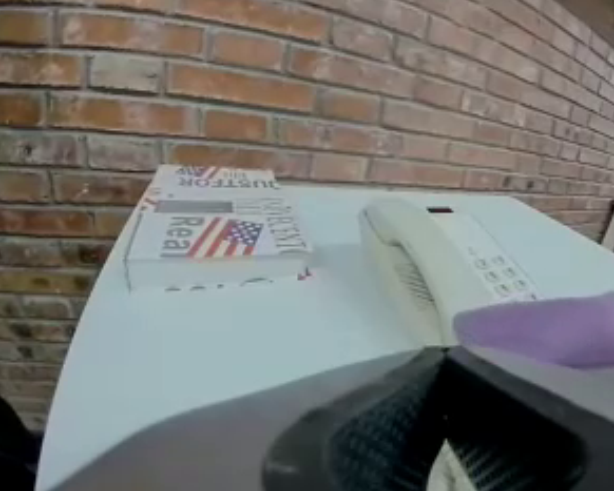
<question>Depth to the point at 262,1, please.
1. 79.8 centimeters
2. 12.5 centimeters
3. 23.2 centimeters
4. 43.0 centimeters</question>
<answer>4.</answer>
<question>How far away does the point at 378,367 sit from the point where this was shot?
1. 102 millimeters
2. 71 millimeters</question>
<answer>1.</answer>
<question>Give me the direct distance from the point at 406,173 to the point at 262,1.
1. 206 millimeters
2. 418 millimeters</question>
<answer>2.</answer>
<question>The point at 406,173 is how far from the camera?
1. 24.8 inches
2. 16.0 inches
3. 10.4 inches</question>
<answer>1.</answer>
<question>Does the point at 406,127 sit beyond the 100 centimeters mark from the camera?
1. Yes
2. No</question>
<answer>2.</answer>
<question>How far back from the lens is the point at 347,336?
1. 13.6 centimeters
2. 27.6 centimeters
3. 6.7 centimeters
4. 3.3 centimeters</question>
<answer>2.</answer>
